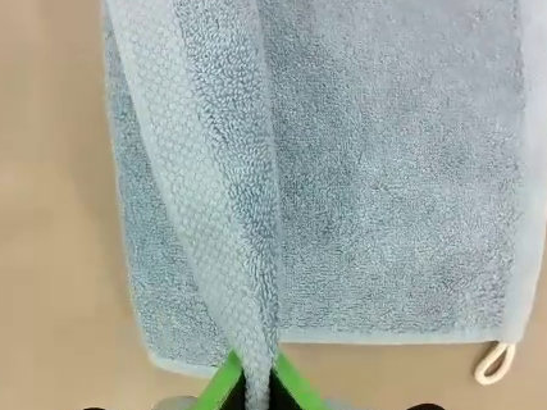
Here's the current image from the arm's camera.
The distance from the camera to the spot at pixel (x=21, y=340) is 24.2 centimetres.
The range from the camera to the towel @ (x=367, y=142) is 20.9 centimetres.
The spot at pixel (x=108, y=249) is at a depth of 22.6 centimetres.
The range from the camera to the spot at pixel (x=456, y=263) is 22.1 centimetres.
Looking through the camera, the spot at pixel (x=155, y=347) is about 23.8 centimetres away.
